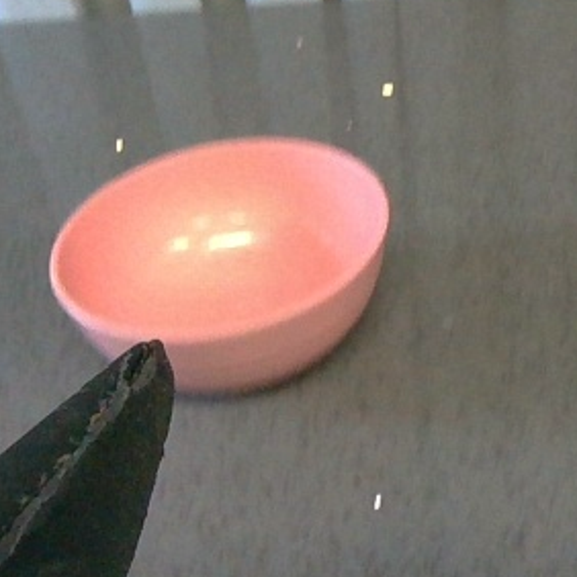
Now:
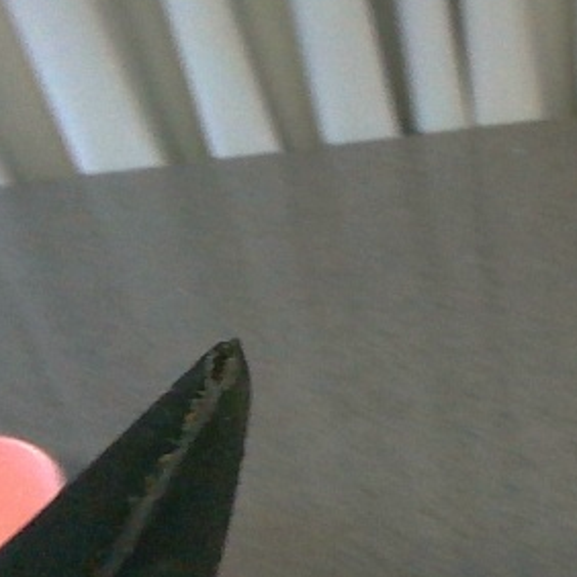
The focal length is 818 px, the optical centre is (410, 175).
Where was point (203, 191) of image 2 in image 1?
[118, 42]
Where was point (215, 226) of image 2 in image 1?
[128, 69]
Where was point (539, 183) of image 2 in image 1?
[459, 43]
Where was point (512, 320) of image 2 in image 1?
[423, 143]
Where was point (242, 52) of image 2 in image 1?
out of view
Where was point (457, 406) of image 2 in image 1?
hidden
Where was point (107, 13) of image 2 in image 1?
out of view
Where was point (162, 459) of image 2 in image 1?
on the gripper
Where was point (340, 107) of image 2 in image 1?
out of view
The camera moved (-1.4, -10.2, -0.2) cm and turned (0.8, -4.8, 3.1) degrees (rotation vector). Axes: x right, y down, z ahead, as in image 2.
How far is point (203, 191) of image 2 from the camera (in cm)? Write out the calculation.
In image 1: (118, 42)
Lens distortion: small
Without the rotation = (118, 42) rotated by (-0.8, 4.8, -3.1) degrees = (187, 71)
Disparity in y = 71 - 191 = -120 px
Pixels from centre = 71 - 175 = -104 px
Depth = (focal length · move down - pixels from centre · move ahead) / disparity = (818 · (-10.2) - (-104) · (-0.2)) / (-120) = (-8343.6 - 20.8) / (-120) = -8364.4 / (-120) = 69.7 cm
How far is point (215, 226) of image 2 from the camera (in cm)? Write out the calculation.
In image 1: (128, 69)
Lens distortion: small
Without the rotation = (128, 69) rotated by (-0.8, 4.8, -3.1) degrees = (198, 96)
Disparity in y = 96 - 226 = -130 px
Pixels from centre = 96 - 175 = -79 px
Depth = (focal length · move down - pixels from centre · move ahead) / disparity = (818 · (-10.2) - (-79) · (-0.2)) / (-130) = (-8343.6 - 15.8) / (-130) = -8359.4 / (-130) = 64.3 cm
